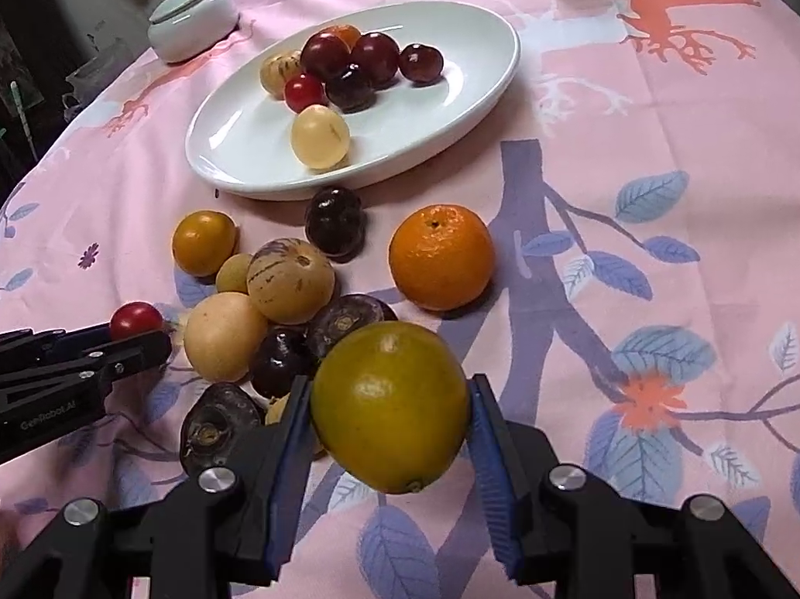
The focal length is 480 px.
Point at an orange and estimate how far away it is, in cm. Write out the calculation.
Location: (441, 254)
Endpoints: (423, 207), (459, 306)
Size in pixels = √((459 - 423)² + (306 - 207)²) = 105 px
True size ≈ 4.5 cm
Distance from the camera = focal length · true size / size in pixels = 480 · 4.5 / 105 = 20.6 cm
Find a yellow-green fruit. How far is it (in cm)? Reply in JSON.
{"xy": [389, 397], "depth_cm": 10.0}
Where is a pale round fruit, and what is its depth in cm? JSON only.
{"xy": [226, 326], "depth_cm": 20.5}
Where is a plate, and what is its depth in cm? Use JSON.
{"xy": [238, 148], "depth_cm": 34.4}
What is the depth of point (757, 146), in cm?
20.2
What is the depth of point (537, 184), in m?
0.24
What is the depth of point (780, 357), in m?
0.14
